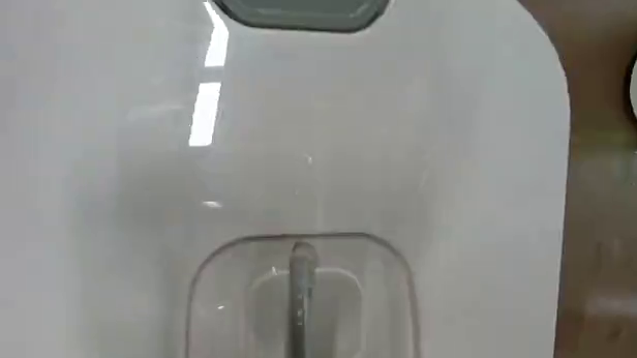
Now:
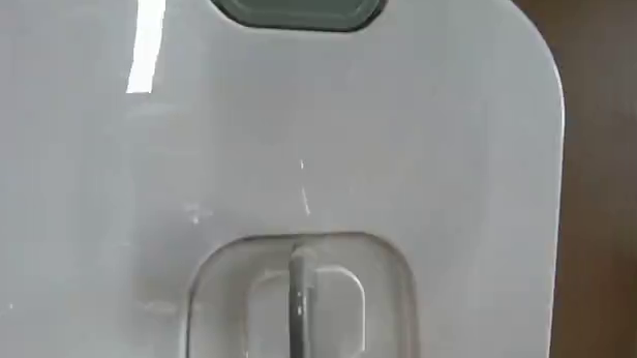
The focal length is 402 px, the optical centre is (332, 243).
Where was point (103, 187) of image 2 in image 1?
out of view
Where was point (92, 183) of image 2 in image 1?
out of view
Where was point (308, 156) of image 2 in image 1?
out of view
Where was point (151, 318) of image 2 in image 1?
out of view
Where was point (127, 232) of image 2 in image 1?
out of view
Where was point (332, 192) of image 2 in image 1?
out of view
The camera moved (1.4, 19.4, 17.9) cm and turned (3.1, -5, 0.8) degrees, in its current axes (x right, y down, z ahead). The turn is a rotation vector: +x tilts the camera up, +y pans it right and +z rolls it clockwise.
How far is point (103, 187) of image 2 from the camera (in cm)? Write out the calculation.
Match in image 1: out of view, so can't triangulate
Depth by eye ~ 15.0 cm
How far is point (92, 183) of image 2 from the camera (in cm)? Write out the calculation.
Match in image 1: out of view, so can't triangulate
Depth by eye ~ 14.9 cm
